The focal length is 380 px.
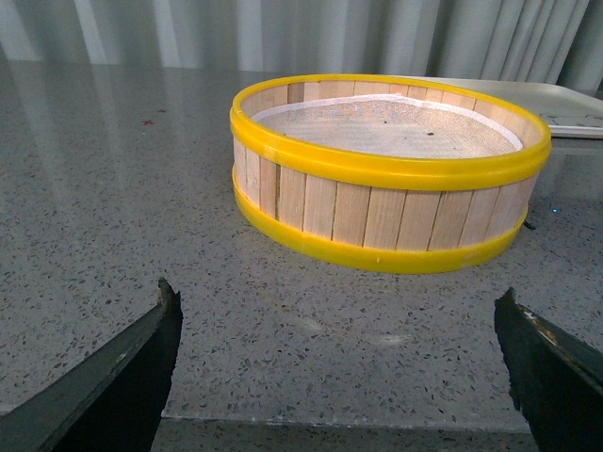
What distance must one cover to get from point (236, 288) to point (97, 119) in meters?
0.354

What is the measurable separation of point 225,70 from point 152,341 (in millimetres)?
763

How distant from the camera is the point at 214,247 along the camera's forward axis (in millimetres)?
227

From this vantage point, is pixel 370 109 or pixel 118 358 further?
pixel 370 109

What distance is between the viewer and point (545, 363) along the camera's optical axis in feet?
0.266

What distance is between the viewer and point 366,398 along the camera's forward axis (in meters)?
0.145

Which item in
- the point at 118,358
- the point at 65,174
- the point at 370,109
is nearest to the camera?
the point at 118,358

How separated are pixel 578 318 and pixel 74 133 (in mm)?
453

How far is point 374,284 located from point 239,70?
2.172 ft

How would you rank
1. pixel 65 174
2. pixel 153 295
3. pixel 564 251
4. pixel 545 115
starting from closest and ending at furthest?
pixel 153 295 < pixel 564 251 < pixel 65 174 < pixel 545 115

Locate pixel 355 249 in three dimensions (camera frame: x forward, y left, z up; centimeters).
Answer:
(20.6, -3.0, -1.0)

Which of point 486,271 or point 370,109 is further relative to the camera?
point 370,109

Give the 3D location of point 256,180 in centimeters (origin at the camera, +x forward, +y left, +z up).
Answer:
(22.8, 2.7, 3.1)

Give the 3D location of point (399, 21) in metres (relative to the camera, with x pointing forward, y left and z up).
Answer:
(0.675, -0.177, 0.381)

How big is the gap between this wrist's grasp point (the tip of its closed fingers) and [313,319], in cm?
8.0

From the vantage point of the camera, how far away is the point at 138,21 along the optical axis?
0.697m

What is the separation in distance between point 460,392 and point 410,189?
3.62 inches

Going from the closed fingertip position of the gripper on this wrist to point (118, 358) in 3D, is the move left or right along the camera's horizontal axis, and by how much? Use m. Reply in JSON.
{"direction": "left", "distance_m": 0.045}

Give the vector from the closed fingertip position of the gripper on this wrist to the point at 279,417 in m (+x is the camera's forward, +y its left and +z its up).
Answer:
(0.036, 0.017, -0.047)

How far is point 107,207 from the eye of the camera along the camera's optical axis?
0.263 m

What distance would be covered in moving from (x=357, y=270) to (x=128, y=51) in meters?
0.725

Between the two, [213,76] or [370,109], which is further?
[213,76]

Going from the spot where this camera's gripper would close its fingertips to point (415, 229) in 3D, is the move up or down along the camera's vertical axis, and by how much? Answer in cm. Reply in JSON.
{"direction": "up", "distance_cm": 2.3}

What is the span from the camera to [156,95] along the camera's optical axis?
1.792ft

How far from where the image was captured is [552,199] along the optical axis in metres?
0.306

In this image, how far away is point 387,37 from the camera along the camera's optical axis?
2.304 feet

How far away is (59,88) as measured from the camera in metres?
0.567
